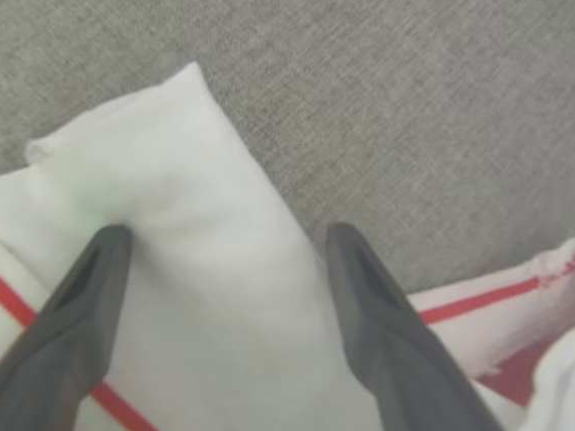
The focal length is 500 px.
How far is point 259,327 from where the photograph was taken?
0.105 meters

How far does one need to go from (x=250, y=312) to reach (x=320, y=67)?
6.6cm

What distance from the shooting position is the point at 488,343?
12.3 cm

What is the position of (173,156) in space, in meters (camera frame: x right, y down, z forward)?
(-0.024, -0.013, 0.104)

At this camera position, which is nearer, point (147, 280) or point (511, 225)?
point (147, 280)

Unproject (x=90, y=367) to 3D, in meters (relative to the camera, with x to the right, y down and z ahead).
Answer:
(-0.032, 0.025, 0.079)

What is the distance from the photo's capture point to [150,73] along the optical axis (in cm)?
11.9

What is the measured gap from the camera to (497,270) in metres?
0.133

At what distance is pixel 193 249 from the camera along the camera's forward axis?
0.105 meters

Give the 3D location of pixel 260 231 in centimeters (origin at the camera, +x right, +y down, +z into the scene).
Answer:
(-0.6, 0.3, 10.5)

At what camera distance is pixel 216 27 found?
12.5cm

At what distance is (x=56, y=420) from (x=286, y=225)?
0.193 ft

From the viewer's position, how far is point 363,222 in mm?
125

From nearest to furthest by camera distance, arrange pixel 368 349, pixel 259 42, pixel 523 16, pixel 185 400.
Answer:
1. pixel 368 349
2. pixel 185 400
3. pixel 259 42
4. pixel 523 16

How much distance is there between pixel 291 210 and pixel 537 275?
0.062 meters

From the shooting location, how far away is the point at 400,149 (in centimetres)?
13.1

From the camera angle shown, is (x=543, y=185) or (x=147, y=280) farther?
(x=543, y=185)

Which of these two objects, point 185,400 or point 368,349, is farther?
point 185,400

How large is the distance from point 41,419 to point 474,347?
3.80 inches

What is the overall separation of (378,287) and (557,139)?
0.090 m

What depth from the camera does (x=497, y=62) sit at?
0.143m

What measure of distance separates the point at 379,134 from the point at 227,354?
0.067 m

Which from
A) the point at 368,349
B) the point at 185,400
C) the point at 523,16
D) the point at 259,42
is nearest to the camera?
the point at 368,349
